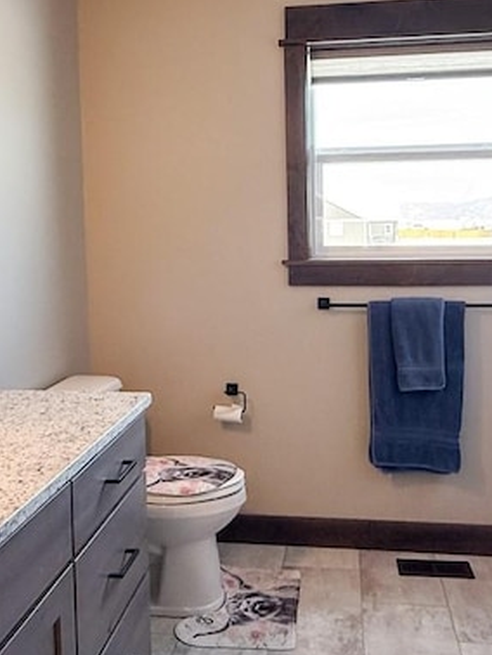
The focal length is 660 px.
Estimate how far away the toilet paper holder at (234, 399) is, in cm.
270.1
